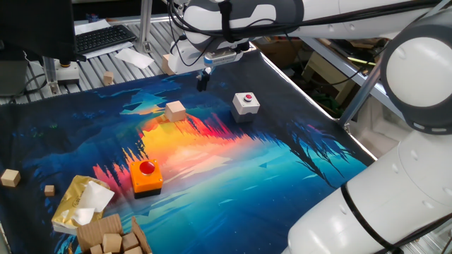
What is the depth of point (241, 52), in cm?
82.6
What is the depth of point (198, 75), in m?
0.834
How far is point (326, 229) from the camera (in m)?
0.480
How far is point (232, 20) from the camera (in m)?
0.507
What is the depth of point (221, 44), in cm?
59.2
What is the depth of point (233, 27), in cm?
51.1
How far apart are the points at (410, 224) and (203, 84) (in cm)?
58.0
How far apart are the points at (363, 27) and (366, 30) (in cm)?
0.7
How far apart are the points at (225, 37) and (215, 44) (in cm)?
4.5
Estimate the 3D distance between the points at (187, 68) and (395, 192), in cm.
51.9
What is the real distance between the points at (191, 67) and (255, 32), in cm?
30.9
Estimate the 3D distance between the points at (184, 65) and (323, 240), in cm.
48.2
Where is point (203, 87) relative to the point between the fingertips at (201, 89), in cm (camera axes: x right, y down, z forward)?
0.7, -0.4, -1.6
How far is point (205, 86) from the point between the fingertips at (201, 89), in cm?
1.9
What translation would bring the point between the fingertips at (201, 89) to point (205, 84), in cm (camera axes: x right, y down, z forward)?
1.1, -1.1, -2.1
